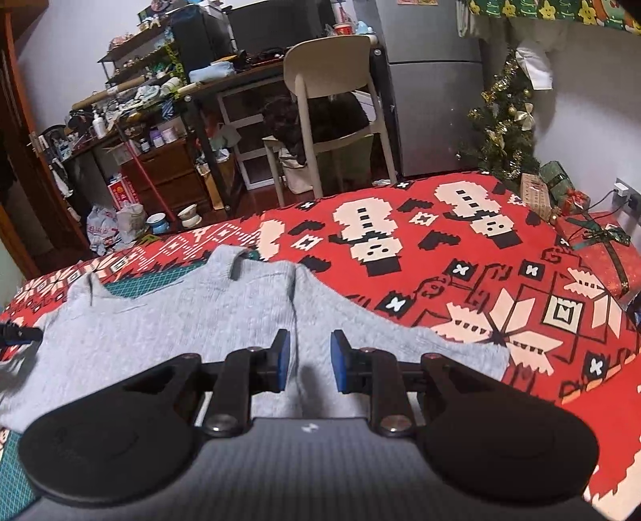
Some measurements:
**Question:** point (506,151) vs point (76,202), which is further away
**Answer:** point (76,202)

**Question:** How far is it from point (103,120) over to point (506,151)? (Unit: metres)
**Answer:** 2.2

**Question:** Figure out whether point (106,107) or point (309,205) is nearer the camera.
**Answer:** point (309,205)

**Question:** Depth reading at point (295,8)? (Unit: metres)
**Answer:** 1.3

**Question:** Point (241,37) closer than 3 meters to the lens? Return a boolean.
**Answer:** true

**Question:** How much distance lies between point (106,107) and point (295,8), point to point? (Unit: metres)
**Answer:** 1.3

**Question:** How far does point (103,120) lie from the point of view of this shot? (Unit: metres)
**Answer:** 1.4

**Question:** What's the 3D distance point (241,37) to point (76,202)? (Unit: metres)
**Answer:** 1.6

